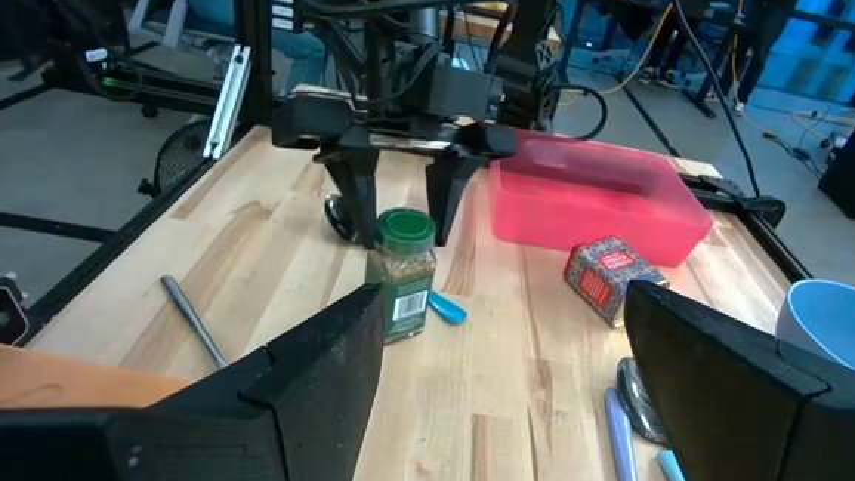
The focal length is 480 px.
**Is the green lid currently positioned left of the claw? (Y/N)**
Y

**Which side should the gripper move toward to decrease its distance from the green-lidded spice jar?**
Left

